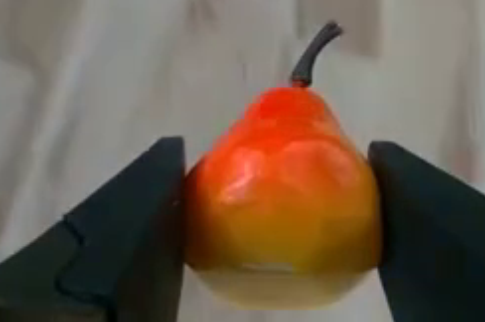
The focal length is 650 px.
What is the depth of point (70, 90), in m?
0.256
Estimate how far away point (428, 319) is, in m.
0.080
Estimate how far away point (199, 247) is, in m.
0.091
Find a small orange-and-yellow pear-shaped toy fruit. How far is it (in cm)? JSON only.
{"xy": [285, 199], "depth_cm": 8.7}
